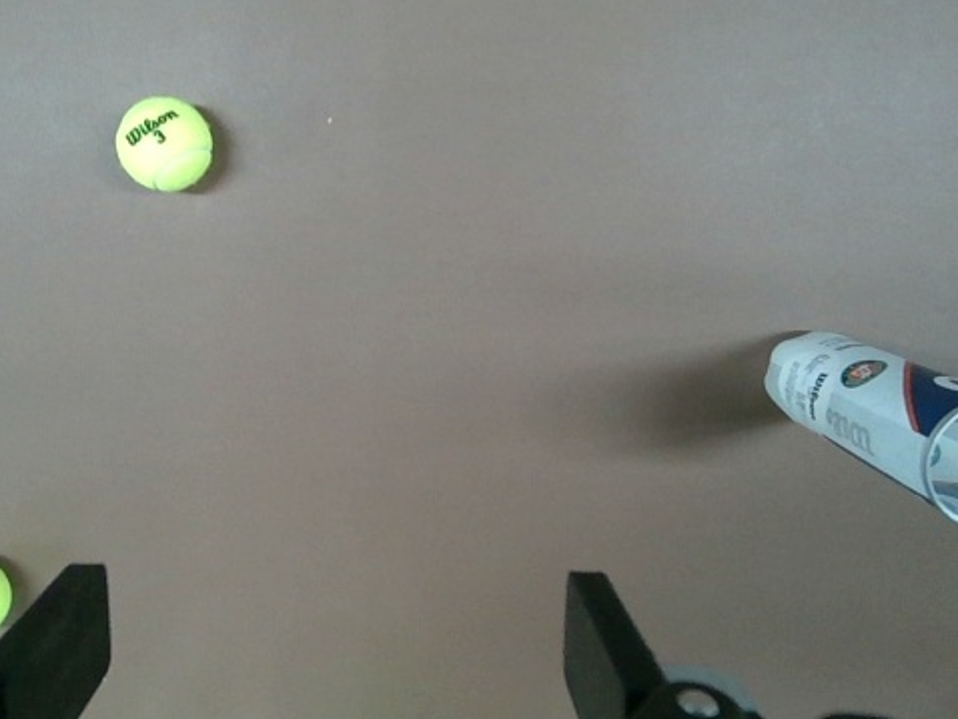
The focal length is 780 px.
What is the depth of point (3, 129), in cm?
61.3
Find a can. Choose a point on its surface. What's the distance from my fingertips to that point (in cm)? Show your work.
Where the fingertips would meet: pixel (338, 614), depth ~ 16.4 cm
Can: pixel (938, 433), depth ~ 42.3 cm
Forward = object depth - fingertip depth = 42.3 - 16.4 = 25.9 cm
Right of the fingertips ~ 31.4 cm
Down from the fingertips ~ 0.0 cm
Total distance = sqrt(forward**2 + right**2 + down**2) = sqrt(25.9**2 + 31.4**2 + 0.0**2) = 40.7 cm
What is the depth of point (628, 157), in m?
0.601
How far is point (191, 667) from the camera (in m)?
0.692
